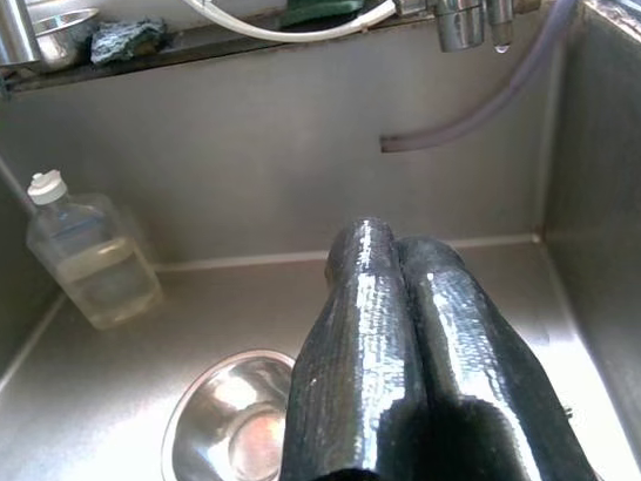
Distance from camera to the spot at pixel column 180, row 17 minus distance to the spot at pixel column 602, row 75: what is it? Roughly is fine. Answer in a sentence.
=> It's 0.12 meters deeper.
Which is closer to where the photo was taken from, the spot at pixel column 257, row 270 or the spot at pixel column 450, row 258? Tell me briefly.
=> Going with the spot at pixel column 450, row 258.
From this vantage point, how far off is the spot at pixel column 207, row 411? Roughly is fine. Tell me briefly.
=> Roughly 0.38 meters from the viewpoint.
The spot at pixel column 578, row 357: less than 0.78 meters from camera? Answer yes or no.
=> yes
